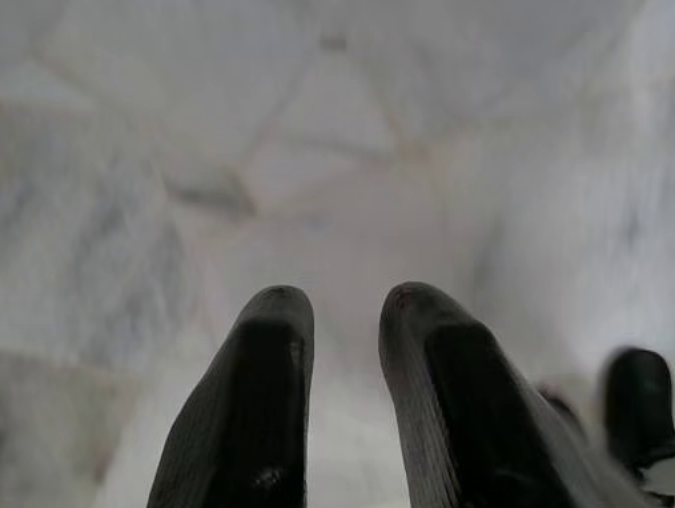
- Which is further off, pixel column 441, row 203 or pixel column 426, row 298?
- Pixel column 441, row 203
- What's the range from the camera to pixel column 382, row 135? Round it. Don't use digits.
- Sixty-seven centimetres
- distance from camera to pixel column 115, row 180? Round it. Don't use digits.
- Sixty-eight centimetres
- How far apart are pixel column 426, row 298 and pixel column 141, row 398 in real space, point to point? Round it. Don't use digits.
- Sixty-four centimetres
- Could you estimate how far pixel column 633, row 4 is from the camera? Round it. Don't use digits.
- Sixty-eight centimetres
